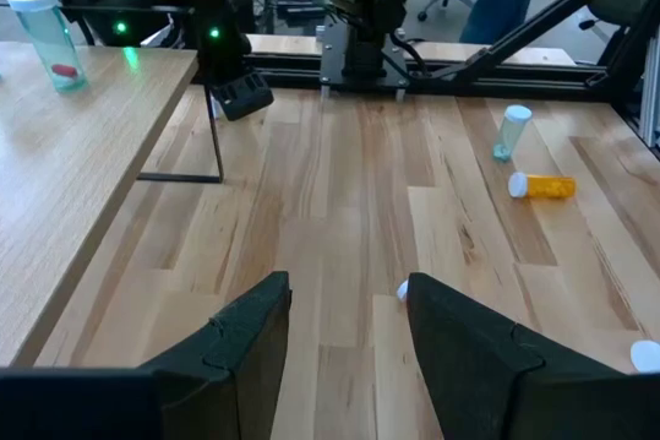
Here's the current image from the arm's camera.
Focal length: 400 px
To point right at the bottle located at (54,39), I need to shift 19 cm left and 8 cm up.
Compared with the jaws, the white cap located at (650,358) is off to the right.
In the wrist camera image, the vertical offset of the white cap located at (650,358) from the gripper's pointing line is 14 cm down.
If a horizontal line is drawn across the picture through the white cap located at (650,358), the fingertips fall above it.
